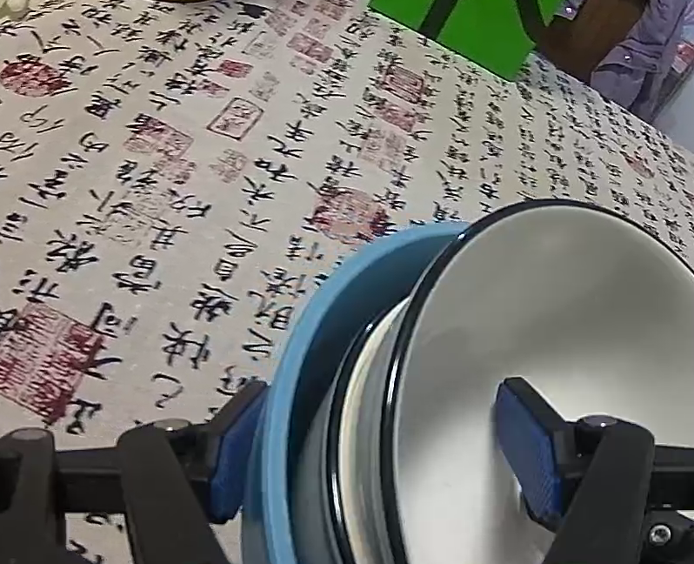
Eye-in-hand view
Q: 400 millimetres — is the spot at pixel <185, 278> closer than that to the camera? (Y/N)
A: Y
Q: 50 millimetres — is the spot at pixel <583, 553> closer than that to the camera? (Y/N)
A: N
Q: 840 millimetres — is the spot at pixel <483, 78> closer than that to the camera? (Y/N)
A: Y
